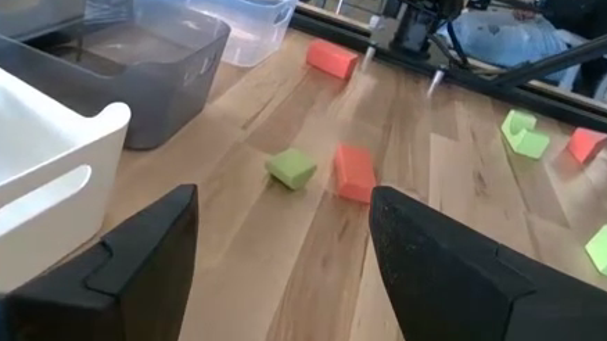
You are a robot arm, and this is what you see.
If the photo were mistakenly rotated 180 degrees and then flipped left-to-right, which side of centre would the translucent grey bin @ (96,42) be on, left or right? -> left
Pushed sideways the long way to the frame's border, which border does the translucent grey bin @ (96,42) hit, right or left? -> right
